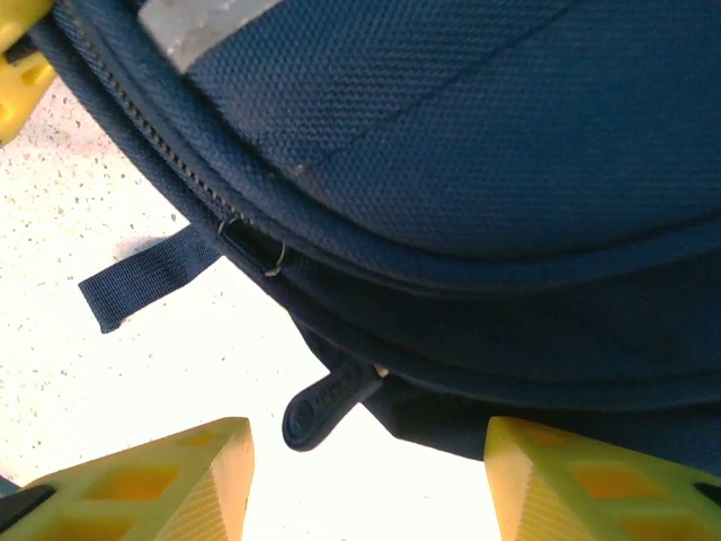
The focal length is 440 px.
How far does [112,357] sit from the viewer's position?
0.24m

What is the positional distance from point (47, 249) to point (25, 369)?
0.08 m

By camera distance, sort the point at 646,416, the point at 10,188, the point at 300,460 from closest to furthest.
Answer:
1. the point at 646,416
2. the point at 300,460
3. the point at 10,188

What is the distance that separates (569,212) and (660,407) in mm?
39

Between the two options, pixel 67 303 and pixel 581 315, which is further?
pixel 67 303

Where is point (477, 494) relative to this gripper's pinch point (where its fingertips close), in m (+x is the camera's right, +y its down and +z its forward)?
(0.045, 0.055, 0.085)

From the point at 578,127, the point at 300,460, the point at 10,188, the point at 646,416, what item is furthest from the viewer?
the point at 10,188

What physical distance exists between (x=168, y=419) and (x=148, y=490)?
177 millimetres

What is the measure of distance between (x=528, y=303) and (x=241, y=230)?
0.05 metres

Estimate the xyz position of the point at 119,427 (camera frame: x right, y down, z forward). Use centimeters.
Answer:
(-13.5, 8.5, 24.3)

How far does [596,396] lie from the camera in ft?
0.24

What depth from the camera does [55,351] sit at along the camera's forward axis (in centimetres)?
25.5

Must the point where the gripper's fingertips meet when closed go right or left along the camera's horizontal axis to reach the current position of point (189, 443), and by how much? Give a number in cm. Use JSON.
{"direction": "left", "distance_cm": 3.2}

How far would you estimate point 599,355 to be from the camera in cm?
7.2

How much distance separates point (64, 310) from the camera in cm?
25.0

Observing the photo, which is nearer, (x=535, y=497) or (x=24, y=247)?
(x=535, y=497)

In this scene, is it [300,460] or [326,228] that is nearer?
[326,228]

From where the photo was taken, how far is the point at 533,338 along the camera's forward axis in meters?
0.07

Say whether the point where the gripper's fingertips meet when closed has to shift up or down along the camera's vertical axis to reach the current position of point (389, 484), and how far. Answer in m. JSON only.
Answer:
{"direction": "down", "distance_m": 0.056}

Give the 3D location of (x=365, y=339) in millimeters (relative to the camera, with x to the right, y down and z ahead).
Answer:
(1, 11, 78)

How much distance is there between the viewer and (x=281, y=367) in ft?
0.67

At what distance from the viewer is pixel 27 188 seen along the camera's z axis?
251 millimetres

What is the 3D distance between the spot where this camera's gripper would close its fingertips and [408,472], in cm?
10.8

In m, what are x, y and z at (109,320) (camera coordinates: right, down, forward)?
(-0.126, 0.023, 0.218)

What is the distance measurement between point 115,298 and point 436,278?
0.667 feet

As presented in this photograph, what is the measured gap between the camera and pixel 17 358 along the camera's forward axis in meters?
0.27

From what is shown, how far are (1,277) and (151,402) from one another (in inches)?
5.13
